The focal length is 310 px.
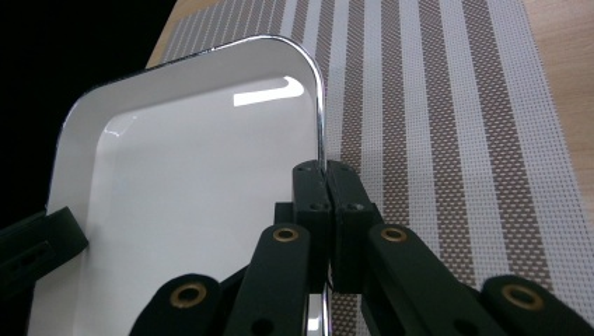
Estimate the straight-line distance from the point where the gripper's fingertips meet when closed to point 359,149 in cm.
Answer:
5.7

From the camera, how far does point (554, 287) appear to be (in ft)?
0.336

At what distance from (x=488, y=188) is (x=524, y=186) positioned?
0.012 metres

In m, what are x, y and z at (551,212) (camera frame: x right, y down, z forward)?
(0.094, 0.016, 0.111)

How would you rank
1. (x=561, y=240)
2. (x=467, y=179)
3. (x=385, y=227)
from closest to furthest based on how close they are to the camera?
1. (x=385, y=227)
2. (x=561, y=240)
3. (x=467, y=179)

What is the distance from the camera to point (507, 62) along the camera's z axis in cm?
14.4

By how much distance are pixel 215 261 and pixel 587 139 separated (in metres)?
0.155

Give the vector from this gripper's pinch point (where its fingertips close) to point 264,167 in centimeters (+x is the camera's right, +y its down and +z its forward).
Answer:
(-2.2, -0.7, 1.6)

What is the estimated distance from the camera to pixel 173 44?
0.319 meters

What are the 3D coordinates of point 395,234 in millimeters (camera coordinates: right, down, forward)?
(23, 16, 70)

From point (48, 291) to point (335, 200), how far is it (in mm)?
170

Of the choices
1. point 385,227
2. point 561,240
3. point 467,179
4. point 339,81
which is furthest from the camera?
point 339,81

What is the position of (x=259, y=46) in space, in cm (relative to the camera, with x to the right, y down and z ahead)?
(-1.5, -4.9, 12.3)

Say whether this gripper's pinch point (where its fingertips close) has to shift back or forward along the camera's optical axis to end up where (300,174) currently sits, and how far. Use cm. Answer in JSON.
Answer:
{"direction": "back", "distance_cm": 1.9}

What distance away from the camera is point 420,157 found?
143 mm

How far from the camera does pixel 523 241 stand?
0.112 m

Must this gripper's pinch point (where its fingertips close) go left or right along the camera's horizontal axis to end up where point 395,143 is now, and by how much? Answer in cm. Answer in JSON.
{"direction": "right", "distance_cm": 4.1}

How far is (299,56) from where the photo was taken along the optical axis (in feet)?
0.380

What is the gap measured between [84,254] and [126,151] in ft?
0.206

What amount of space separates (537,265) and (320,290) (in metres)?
0.084

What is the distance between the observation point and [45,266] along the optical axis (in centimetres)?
14.3

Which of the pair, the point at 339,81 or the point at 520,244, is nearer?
the point at 520,244

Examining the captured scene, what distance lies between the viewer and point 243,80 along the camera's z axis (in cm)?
14.9

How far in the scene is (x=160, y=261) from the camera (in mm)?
143

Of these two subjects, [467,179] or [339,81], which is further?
[339,81]

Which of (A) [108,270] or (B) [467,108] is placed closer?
(B) [467,108]

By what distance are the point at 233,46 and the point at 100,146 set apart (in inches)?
4.25
